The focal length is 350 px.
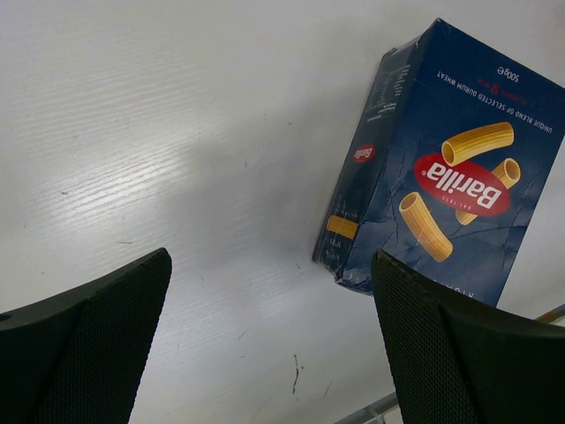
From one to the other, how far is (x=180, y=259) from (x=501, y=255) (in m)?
0.259

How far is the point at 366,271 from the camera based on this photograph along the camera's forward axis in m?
0.249

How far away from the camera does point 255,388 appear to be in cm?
31.9

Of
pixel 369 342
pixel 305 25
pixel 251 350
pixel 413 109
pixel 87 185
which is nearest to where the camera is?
pixel 413 109

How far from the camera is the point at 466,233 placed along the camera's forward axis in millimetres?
263

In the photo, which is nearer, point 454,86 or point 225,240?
point 454,86

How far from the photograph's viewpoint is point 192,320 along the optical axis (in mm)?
296

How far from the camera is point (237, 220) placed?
11.52 inches

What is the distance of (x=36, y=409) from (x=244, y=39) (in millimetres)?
271

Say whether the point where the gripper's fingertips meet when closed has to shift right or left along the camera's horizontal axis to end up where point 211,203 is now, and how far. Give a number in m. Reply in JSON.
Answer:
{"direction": "left", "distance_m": 0.052}

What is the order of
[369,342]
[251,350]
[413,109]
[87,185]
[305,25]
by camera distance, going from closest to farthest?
1. [413,109]
2. [87,185]
3. [305,25]
4. [251,350]
5. [369,342]

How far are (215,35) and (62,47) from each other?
0.110 m

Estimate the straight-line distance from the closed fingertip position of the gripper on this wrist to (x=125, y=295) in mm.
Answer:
61

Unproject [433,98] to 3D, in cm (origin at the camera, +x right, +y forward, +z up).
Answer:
(10.5, 24.1, 8.2)

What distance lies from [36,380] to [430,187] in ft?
0.807

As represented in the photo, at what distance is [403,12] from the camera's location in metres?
0.301

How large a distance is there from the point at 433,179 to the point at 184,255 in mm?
203

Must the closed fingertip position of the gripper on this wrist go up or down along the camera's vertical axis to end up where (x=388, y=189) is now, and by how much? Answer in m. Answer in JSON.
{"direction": "up", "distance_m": 0.035}

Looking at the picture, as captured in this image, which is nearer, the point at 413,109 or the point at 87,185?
the point at 413,109

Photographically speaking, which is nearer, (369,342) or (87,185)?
(87,185)

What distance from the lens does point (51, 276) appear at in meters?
0.265

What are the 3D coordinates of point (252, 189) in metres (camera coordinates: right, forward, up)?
(-0.026, 0.292, 0.022)

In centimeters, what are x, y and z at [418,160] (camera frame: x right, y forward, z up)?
(9.7, 24.6, 3.9)

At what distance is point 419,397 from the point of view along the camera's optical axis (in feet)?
0.311

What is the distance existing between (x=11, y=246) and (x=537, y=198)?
1.327 ft

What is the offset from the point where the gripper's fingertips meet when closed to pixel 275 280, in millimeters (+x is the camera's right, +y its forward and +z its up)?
(0, 159, -41)

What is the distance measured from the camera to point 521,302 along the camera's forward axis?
0.378m
